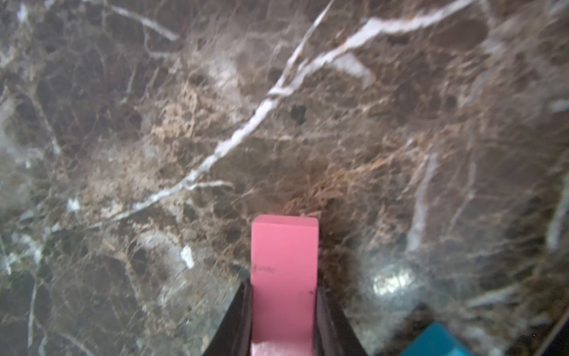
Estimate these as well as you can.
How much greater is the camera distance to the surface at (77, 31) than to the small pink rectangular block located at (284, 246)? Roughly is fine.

30 mm

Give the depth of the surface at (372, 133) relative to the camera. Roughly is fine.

90 mm

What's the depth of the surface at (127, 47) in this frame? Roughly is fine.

106 mm

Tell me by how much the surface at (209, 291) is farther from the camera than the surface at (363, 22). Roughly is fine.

20 mm

